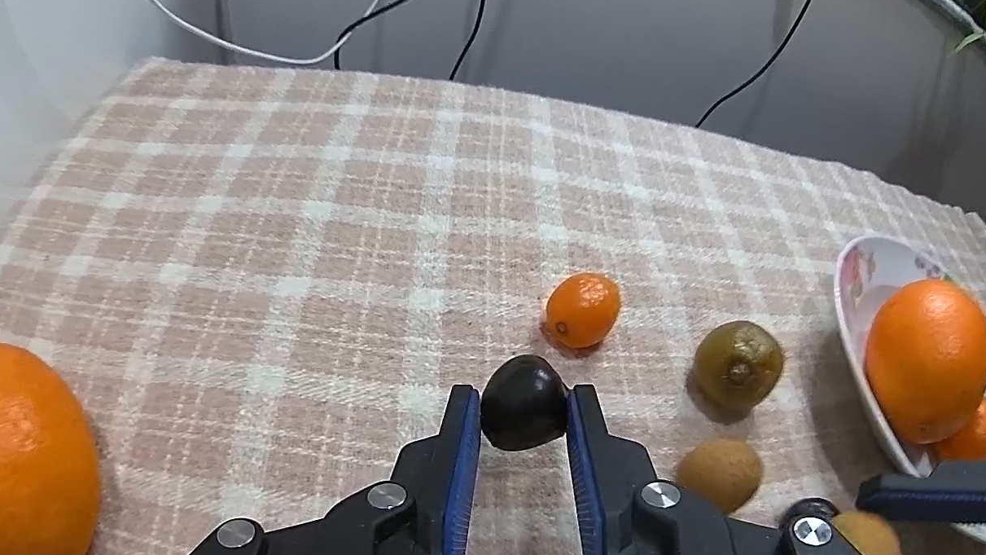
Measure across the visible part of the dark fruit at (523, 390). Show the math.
True size ~ 2.4 cm
Edge pixels: (523, 355), (523, 450)
Apparent size = 450 - 355 = 95 px
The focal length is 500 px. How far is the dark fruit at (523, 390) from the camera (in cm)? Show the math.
Distance from the camera = focal length * true size / apparent size = 500 * 2.4 / 95 = 12.6 cm
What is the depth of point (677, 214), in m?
0.242
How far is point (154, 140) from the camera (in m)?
0.192
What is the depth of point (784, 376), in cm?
18.9
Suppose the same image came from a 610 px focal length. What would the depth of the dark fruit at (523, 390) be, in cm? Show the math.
Distance from the camera = focal length * true size / apparent size = 610 * 2.4 / 95 = 15.4 cm
